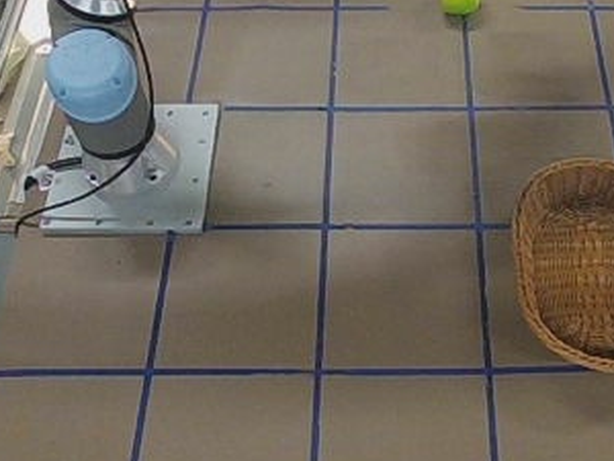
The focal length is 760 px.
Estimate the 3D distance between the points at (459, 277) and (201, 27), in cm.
69.4
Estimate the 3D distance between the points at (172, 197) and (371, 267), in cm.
33.9
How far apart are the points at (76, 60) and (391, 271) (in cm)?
53.0
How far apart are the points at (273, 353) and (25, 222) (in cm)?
46.9
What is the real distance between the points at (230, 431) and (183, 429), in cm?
6.5
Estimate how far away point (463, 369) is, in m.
1.063
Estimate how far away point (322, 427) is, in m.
1.026
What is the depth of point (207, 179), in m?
1.221
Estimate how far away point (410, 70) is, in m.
1.346
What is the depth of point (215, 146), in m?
1.261
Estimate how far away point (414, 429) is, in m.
1.026
